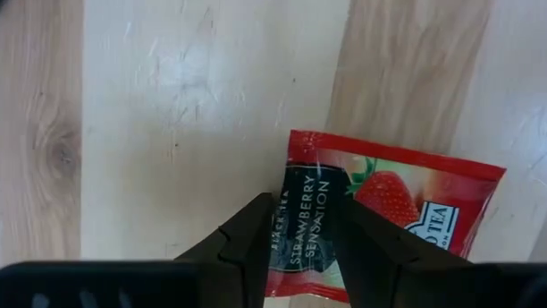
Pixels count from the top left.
Along the camera's viewing axis, the spot at pixel x=113, y=136 is 103 millimetres out.
The distance between the lens and the spot at pixel x=118, y=6 is 94 millimetres.
The camera sees the spot at pixel x=58, y=26 at a depth of 95 millimetres.
The straight-line distance between the spot at pixel x=58, y=26 and the spot at pixel x=313, y=76 is 86 millimetres.
The distance of the spot at pixel x=465, y=252 from the spot at pixel x=118, y=6 is about 148 millimetres.
The segment joining the spot at pixel x=234, y=209 and the spot at pixel x=53, y=149 has a length of 69 millimetres.
The camera's distance to the spot at pixel x=234, y=209 comes out to 108 millimetres.
